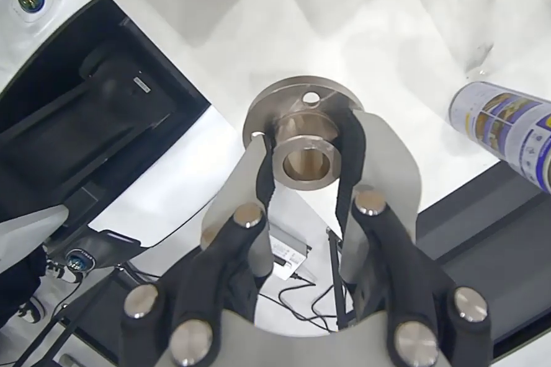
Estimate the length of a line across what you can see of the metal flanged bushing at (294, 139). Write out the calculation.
Actual span ≈ 4.8 cm
Endpoints: (281, 182), (315, 77)
Span in the image = √((315 - 281)² + (182 - 77)²) = 110 px
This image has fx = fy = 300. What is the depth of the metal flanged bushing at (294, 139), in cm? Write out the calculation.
Depth = focal length × actual span / span in the image = 300 × 4.8 / 110 = 13.1 cm
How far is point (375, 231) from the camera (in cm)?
8.1
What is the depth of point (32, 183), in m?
0.537
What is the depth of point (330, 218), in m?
0.403
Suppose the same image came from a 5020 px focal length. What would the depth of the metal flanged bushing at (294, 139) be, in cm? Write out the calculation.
Depth = focal length × actual span / span in the image = 5020 × 4.8 / 110 = 219.1 cm
